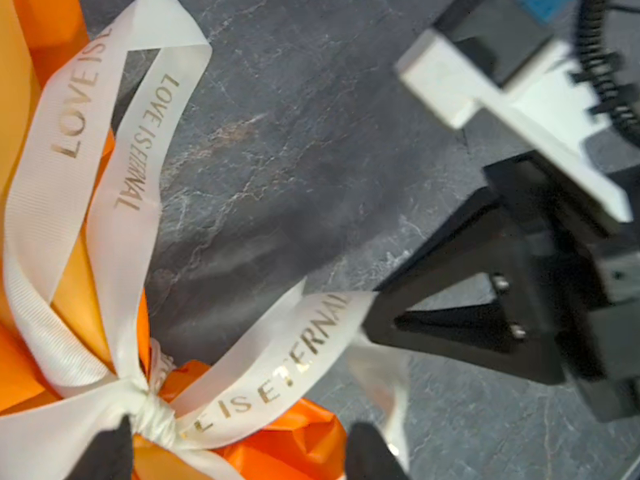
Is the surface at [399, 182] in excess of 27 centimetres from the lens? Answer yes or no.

Yes.

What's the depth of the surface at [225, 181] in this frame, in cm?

28.7

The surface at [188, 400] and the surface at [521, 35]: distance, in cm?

17.1

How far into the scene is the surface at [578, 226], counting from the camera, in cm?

21.6

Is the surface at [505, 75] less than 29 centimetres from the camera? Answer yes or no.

Yes.

